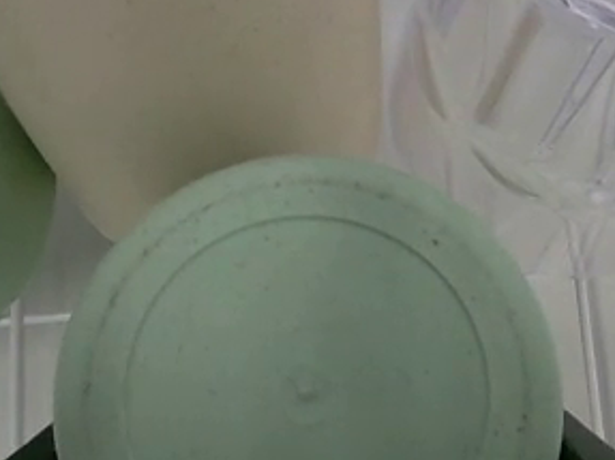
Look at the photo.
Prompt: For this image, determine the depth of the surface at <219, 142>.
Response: Roughly 0.135 metres from the viewpoint.

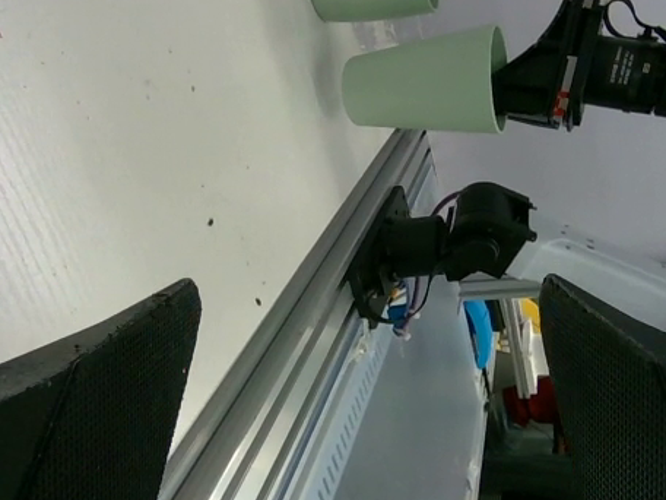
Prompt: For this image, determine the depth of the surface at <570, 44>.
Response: Roughly 0.428 metres from the viewpoint.

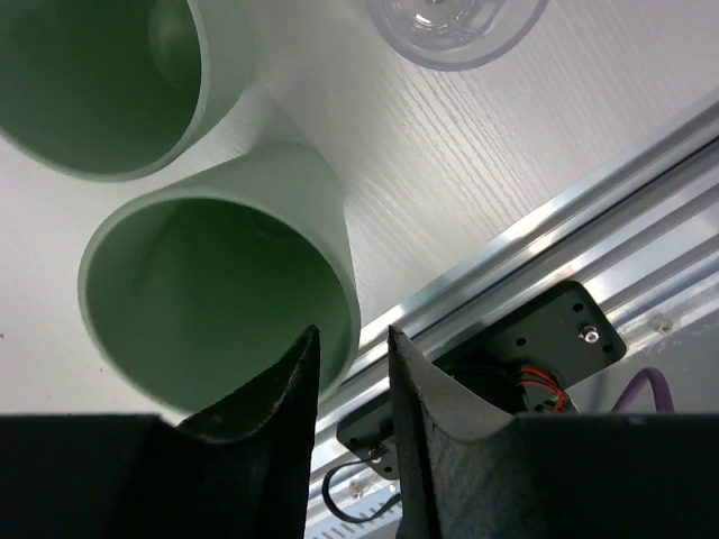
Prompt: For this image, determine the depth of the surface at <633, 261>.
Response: Roughly 0.260 metres from the viewpoint.

